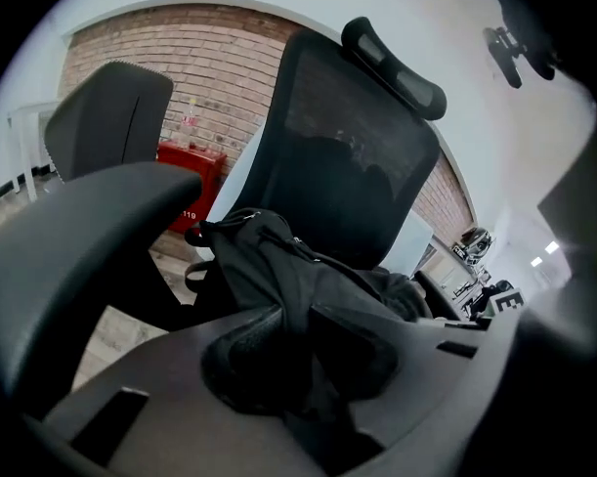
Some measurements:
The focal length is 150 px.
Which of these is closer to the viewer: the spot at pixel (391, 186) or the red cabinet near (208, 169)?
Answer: The spot at pixel (391, 186)
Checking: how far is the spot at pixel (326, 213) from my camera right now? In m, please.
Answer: Around 0.319 metres
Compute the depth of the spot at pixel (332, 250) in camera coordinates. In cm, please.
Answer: Around 38.4 centimetres
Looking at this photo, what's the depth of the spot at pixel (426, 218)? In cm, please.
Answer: Around 130.0 centimetres
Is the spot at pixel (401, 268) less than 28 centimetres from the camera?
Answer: No
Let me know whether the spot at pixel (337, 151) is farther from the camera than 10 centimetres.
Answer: Yes
